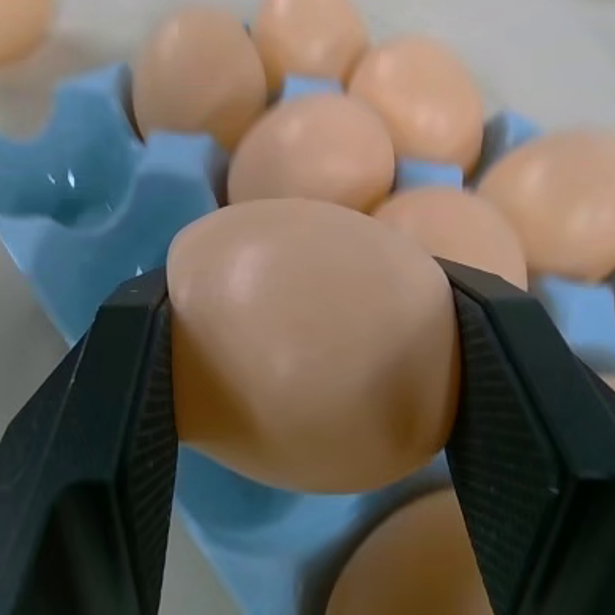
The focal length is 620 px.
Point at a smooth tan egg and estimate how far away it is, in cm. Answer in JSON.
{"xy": [316, 335], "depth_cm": 7.7}
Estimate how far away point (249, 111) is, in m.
0.195
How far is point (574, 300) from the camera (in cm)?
15.8
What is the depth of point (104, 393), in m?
0.066
